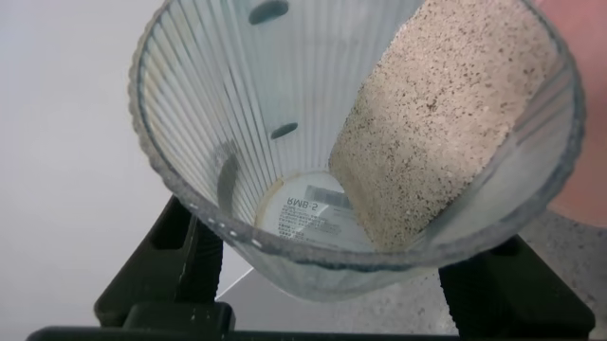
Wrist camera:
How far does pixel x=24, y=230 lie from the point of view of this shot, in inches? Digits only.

18.2

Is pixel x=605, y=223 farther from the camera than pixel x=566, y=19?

No

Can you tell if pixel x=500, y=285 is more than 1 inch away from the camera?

Yes

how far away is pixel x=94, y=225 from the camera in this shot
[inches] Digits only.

19.0

